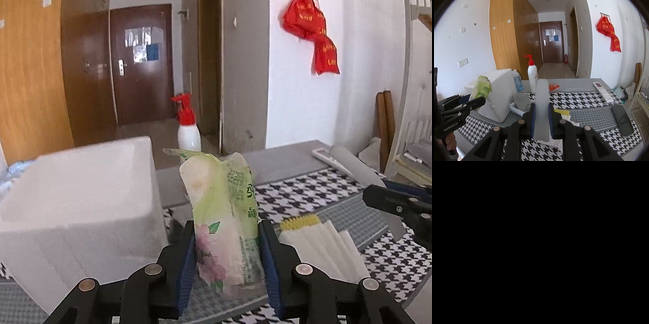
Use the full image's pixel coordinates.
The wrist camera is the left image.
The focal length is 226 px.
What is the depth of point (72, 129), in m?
1.137
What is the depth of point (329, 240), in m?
0.300
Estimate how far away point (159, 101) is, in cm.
361.4
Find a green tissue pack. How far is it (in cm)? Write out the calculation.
Position in the image: (227, 221)
Edge pixels: (193, 226), (257, 208)
Span in the image = sqrt((257 - 193)^2 + (226 - 208)^2) = 66 px
True span ≈ 3.2 cm
Depth = focal length * true span / span in the image = 226 * 3.2 / 66 = 11.0 cm
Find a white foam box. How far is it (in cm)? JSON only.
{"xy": [79, 207], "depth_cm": 14.9}
